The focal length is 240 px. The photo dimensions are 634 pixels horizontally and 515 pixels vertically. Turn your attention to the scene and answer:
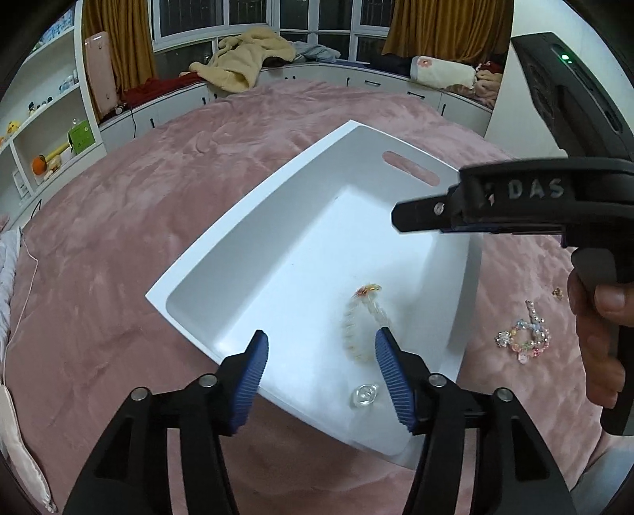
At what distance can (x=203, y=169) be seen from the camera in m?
0.37

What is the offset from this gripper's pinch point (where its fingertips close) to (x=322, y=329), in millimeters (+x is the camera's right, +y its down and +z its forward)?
(3, 19, 98)

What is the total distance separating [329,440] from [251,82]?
5.663 ft

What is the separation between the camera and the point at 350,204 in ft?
1.05

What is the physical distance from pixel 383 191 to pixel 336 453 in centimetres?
31.4

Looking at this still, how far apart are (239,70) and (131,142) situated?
3.154 feet

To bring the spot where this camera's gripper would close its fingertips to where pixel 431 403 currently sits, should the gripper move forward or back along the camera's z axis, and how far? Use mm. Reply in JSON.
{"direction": "back", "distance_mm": 64}

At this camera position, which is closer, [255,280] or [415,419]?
[415,419]

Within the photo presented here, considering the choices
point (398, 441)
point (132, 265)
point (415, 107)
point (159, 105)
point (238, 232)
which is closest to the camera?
point (398, 441)

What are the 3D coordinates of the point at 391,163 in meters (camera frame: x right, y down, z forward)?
(0.124, -0.189, 0.377)

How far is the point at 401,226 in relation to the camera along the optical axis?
0.13 metres

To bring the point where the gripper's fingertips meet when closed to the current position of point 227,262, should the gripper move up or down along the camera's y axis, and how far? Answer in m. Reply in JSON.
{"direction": "up", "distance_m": 0.043}

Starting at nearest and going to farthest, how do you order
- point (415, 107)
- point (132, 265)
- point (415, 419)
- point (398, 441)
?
1. point (415, 419)
2. point (398, 441)
3. point (132, 265)
4. point (415, 107)

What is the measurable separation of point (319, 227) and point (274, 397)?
0.22 m

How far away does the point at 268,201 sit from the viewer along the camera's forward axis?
0.576 feet

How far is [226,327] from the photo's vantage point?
213 mm

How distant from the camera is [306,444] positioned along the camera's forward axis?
0.547ft

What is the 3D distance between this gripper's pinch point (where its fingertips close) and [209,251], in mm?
85

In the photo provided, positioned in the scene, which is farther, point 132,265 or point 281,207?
point 132,265

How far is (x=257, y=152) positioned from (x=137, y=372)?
367mm

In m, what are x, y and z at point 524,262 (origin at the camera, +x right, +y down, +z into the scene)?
(0.337, -0.018, 0.294)

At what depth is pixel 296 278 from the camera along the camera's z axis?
254 millimetres

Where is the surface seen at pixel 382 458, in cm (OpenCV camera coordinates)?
(3.2, 9.4, 9.4)

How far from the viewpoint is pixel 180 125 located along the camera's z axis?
606mm

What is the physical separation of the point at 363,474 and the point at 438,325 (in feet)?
0.47

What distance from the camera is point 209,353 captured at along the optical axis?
11.3 cm

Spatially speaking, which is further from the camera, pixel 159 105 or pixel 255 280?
pixel 159 105
